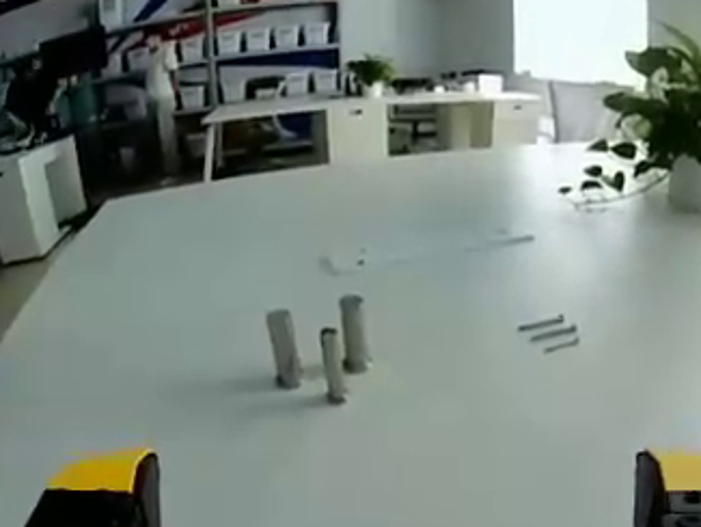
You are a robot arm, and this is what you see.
How far away does the surface at (x=315, y=104) sit from the point where this was shot?
=> The camera depth at the surface at (x=315, y=104) is 3.00 meters.
Depth reading at the surface at (x=9, y=204)?
=> In this image, the depth of the surface at (x=9, y=204) is roughly 2.66 meters.
Can you tell how far the surface at (x=514, y=98) is from the camera?
=> The surface at (x=514, y=98) sits 3.13 meters from the camera.
